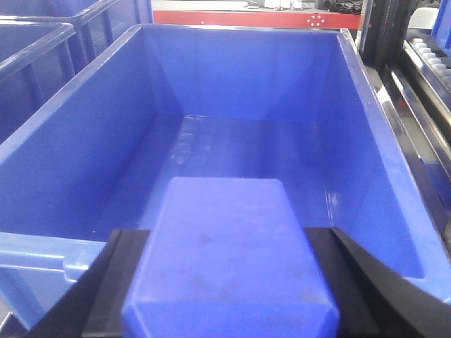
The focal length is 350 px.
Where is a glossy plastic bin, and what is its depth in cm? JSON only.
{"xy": [99, 21], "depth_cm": 71.3}
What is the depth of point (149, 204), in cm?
48.6
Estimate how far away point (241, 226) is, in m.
0.086
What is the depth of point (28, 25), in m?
0.598
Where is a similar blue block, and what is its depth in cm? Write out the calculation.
Location: (229, 269)
Endpoints: (141, 257), (314, 257)
Apparent size = 314 - 141 = 173 px
True size ≈ 3.8 cm
Depth = focal length × true size / apparent size = 350 × 3.8 / 173 = 7.7 cm
